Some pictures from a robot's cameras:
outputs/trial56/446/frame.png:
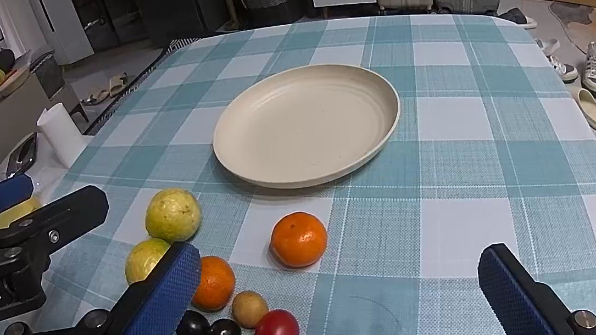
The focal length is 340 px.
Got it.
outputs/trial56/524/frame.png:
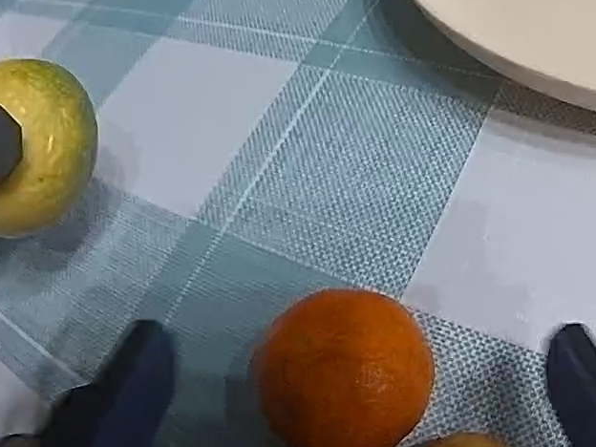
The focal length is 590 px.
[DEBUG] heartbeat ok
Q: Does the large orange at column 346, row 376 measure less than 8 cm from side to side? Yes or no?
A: Yes.
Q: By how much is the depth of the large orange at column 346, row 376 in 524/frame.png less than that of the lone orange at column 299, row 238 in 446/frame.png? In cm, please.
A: 11.5 cm.
